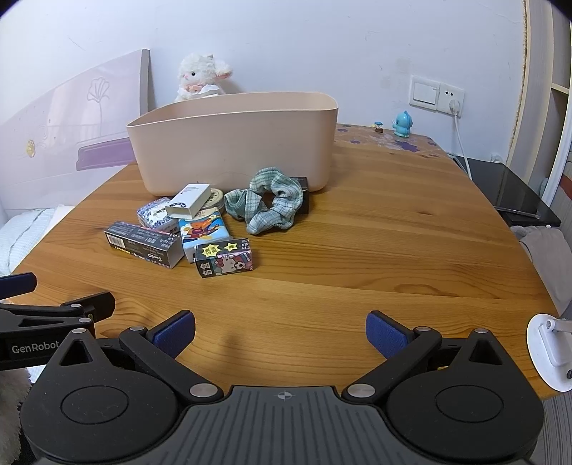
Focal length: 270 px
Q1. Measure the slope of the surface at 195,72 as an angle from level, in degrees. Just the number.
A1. 75

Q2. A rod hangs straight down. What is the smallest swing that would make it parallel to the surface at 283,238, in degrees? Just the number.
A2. 90

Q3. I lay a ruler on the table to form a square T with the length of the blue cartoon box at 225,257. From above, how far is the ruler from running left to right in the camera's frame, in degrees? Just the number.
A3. 78

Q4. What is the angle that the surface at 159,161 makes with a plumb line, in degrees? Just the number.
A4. 5

